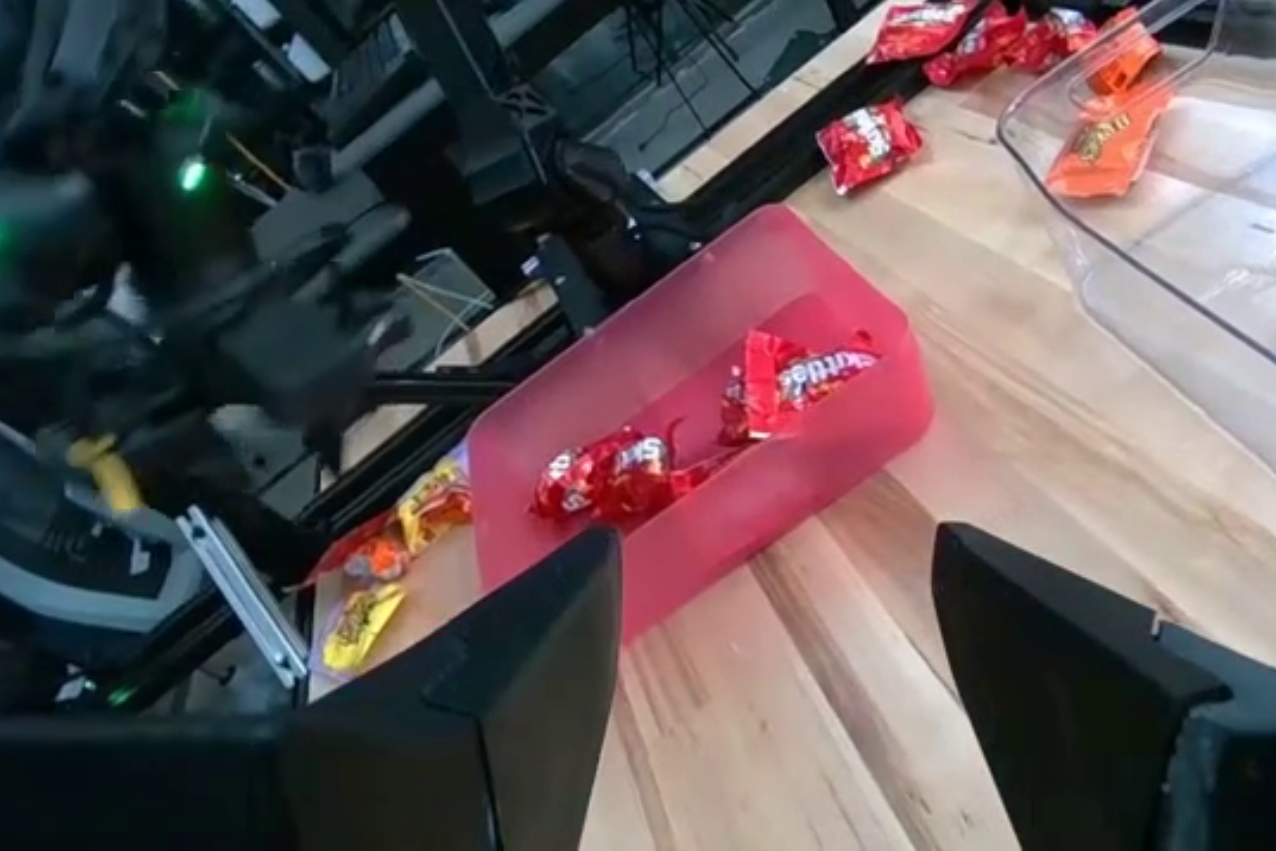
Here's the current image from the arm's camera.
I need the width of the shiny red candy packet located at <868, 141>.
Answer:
That'd be about 2.5 in.
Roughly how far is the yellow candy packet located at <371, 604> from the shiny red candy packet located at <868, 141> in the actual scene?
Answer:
Looks like 19.4 in.
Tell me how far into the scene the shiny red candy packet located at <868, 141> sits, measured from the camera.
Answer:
About 22.3 in.
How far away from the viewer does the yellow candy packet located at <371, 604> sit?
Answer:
The depth is 21.5 in.
